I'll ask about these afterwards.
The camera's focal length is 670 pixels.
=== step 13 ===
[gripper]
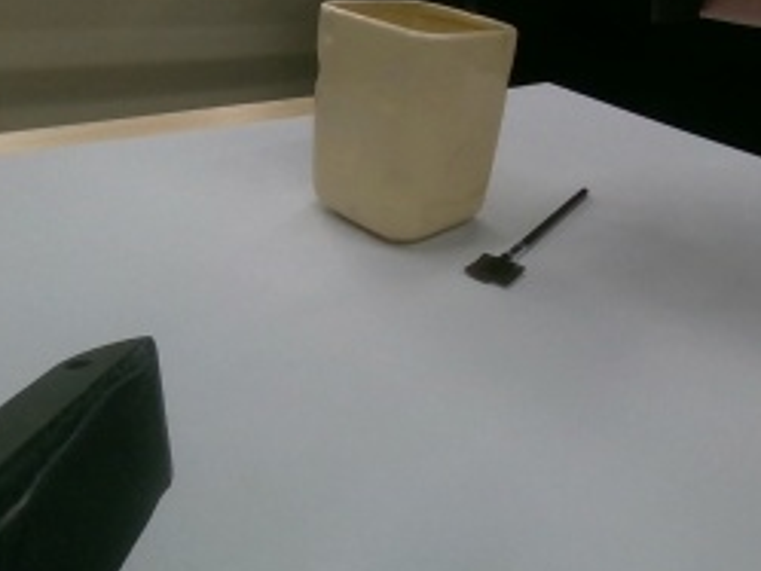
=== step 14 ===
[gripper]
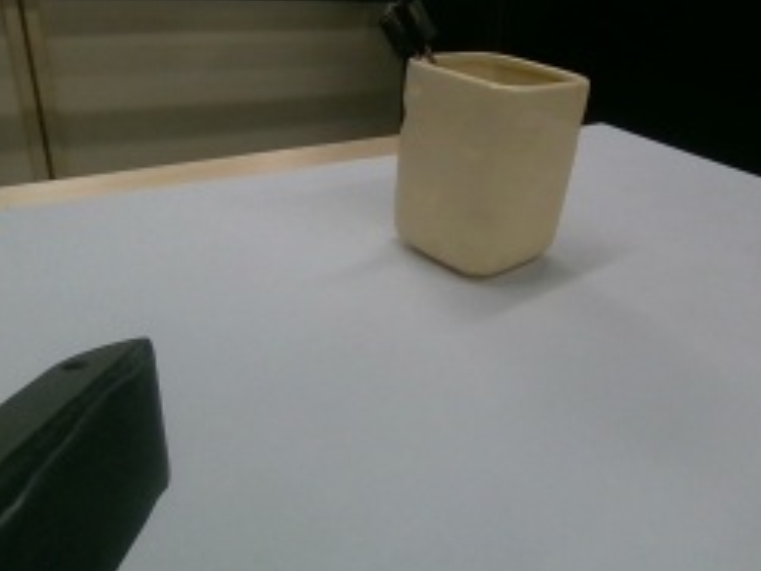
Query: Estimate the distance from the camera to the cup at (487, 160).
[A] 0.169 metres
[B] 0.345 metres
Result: B
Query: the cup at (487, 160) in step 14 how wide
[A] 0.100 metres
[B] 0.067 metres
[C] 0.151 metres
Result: A
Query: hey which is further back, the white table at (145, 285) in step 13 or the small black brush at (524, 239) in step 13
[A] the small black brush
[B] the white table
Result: A
